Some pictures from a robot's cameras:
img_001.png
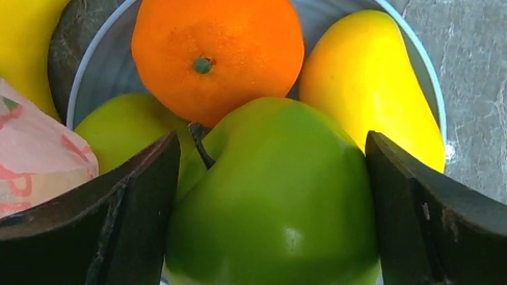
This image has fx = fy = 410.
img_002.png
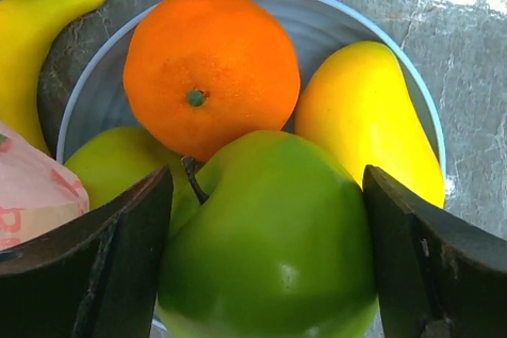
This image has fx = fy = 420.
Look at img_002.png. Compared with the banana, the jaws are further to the right in the image.
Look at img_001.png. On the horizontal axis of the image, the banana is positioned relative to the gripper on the left.
